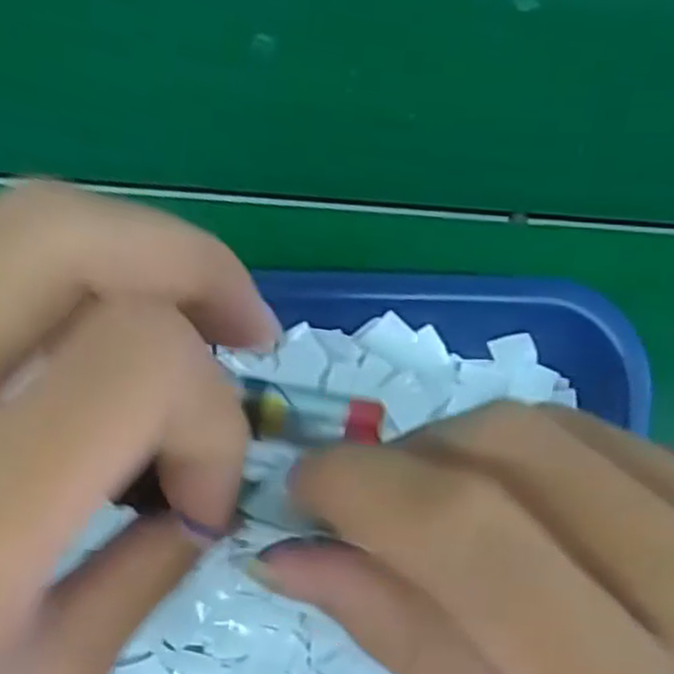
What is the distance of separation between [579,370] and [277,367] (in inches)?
4.28

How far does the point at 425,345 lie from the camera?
26.1 centimetres

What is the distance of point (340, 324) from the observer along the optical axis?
261 millimetres

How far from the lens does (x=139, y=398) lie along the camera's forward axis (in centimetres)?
9.9

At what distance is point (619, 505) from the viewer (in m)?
0.118

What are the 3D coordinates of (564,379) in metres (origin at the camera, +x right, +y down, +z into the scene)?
(0.084, 0.017, 0.277)

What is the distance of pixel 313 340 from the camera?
259 mm

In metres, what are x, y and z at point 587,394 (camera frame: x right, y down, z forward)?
(0.091, 0.022, 0.271)

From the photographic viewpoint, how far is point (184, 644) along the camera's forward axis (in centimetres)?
25.2

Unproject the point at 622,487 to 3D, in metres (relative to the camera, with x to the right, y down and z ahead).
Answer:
(0.047, 0.025, 0.121)

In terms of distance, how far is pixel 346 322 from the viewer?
0.261m

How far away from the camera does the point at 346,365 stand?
10.38 inches

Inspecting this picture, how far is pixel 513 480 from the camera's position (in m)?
0.121
